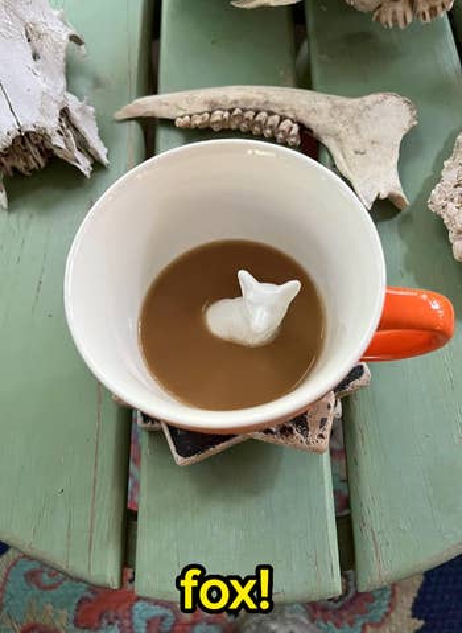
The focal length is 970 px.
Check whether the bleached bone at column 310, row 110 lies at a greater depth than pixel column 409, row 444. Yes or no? Yes.
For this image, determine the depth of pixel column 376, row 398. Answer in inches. Somewhere near 13.6 inches.
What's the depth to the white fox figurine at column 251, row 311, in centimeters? Somewhere near 30.7 centimeters.
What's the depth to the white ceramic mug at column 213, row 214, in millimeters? Maybe 329 millimeters.
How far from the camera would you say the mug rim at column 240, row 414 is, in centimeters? About 27.1 centimeters from the camera.
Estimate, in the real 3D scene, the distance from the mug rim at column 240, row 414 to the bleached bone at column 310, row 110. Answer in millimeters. It comes to 166 millimeters.
